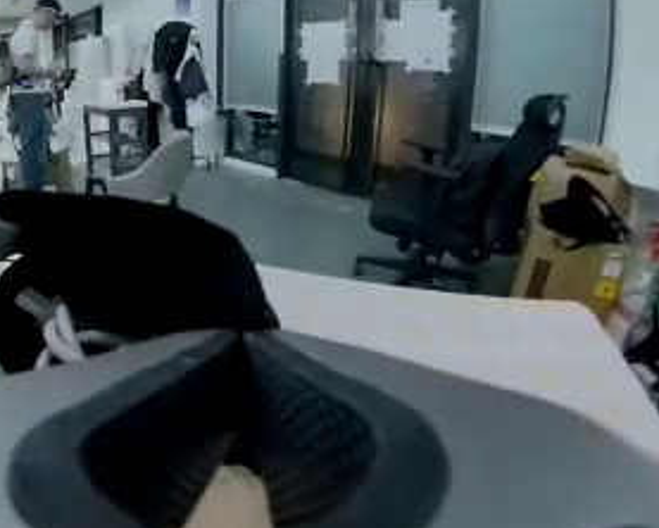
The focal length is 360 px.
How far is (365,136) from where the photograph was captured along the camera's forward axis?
2866 mm

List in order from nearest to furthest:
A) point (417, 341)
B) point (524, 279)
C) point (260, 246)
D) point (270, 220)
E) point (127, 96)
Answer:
point (417, 341), point (524, 279), point (260, 246), point (270, 220), point (127, 96)

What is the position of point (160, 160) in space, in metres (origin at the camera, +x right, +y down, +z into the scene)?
(-0.681, -0.397, 1.309)

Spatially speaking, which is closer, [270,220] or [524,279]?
[524,279]

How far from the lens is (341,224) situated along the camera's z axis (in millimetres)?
2646

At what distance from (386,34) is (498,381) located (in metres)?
2.717

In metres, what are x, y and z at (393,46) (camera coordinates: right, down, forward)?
(0.556, -1.597, 2.426)

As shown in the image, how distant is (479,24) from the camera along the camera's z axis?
82.61 inches

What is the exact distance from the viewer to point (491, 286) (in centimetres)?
207.4

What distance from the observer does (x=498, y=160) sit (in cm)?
151.6

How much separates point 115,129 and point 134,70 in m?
1.230

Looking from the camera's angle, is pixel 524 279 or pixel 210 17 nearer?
pixel 524 279

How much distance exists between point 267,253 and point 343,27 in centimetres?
192.4

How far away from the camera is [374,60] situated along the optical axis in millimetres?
2536

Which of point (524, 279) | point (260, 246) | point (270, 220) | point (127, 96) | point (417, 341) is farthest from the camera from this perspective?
point (127, 96)

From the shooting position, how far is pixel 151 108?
3.207 metres

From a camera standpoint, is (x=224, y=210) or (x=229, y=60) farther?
(x=229, y=60)

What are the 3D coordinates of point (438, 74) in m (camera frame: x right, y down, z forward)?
(0.848, -1.304, 2.377)

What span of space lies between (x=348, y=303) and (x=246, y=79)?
343.0cm

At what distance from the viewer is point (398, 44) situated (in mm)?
2406

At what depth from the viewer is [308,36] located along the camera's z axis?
2.705m

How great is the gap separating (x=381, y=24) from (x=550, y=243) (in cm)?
197.2

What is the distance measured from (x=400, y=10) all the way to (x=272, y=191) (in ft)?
6.038
